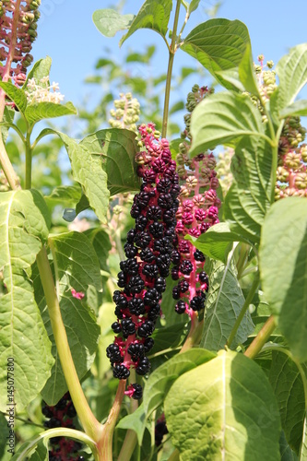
Determine the physical width of the berry cluster at (x=146, y=258).
Answer:
2.3 cm
What distance is the green stem segment at (x=65, y=350) from the camera at?
[a] 43.6 cm
[b] 29.8 cm
Answer:
[a]
So how far away from us is the large green leaf at (x=73, y=309) in this picture?
[a] 89.6 cm
[b] 25.8 cm
[c] 48.1 cm
Answer:
[c]
Determine whether the green stem segment at (x=65, y=350) or the berry cluster at (x=146, y=258) is larger by longest dimension.
[a] the berry cluster
[b] the green stem segment
Answer:
[a]
